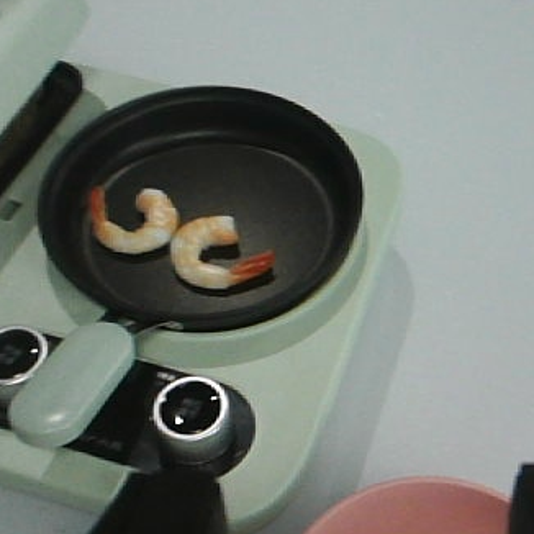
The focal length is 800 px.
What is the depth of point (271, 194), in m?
0.450
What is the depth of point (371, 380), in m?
0.443
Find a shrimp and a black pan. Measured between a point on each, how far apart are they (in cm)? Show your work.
Shrimp: pixel (207, 231), depth ≈ 41.6 cm
Black pan: pixel (246, 154), depth ≈ 46.7 cm
Offset in the image plane ≈ 5.1 cm
Depth offset = 46.7 − 41.6 = 5.1 cm
Distance = √(offset in the image plane² + depth offset²) = √(5.1² + 5.1²) = 7.2 cm
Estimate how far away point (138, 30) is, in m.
0.627
